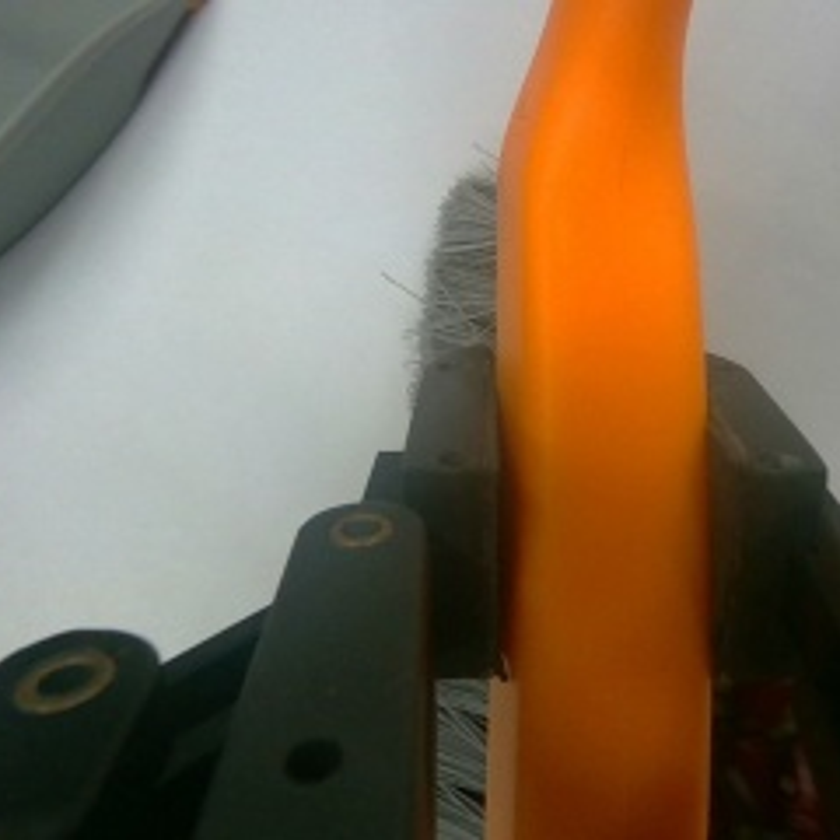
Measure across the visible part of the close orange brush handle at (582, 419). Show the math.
Actual span ~ 2.2 cm
Endpoints: (501, 418), (704, 421)
Apparent span = sqrt((704 - 501)**2 + (421 - 418)**2) = 203 px
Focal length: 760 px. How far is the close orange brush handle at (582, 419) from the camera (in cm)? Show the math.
Depth = focal length * actual span / apparent span = 760 * 2.2 / 203 = 8.2 cm
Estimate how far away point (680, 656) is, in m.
0.08
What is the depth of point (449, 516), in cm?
7.4
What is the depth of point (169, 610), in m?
0.15
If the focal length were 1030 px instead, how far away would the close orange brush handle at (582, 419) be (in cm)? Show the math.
Depth = focal length * actual span / apparent span = 1030 * 2.2 / 203 = 11.2 cm
